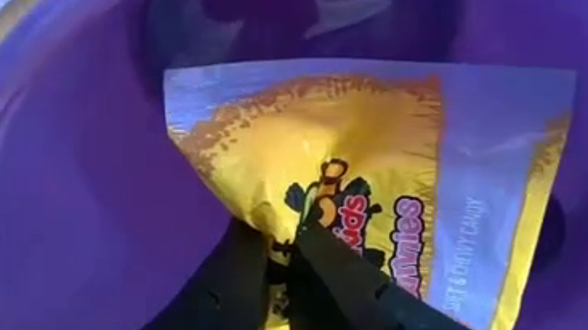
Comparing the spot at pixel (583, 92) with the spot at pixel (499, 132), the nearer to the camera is the spot at pixel (499, 132).
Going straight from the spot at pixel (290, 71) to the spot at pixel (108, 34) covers 7cm.
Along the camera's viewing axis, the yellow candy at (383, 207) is 11cm out.
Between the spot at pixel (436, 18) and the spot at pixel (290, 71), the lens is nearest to the spot at pixel (290, 71).
